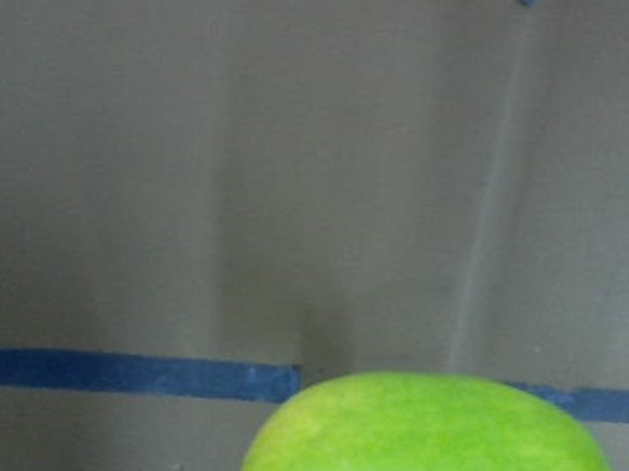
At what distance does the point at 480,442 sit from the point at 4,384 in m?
0.111

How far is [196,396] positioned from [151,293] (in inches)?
1.11

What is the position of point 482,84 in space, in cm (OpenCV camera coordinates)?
(4.0, -3.6, 18.8)

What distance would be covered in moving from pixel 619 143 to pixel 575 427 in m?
0.077

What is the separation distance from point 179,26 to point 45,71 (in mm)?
29

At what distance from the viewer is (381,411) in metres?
0.148

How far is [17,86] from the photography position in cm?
17.2

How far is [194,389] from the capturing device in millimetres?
193

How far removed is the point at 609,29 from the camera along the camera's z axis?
19.0 centimetres

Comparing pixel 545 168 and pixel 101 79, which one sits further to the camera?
pixel 545 168

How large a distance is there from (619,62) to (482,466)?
0.359 feet

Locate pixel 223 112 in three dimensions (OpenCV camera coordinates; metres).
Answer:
(-0.020, -0.027, 0.180)

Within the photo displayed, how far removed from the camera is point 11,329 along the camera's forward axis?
183mm

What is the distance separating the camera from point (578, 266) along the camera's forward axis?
0.666 feet

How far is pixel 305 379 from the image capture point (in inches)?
7.79

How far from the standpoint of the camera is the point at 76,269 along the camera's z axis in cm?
18.3

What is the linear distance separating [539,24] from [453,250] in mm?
57

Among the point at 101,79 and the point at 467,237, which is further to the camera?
the point at 467,237

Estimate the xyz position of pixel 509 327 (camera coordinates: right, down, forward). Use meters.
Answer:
(0.051, 0.024, 0.204)

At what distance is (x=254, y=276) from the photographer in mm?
190

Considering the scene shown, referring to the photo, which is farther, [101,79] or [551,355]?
[551,355]
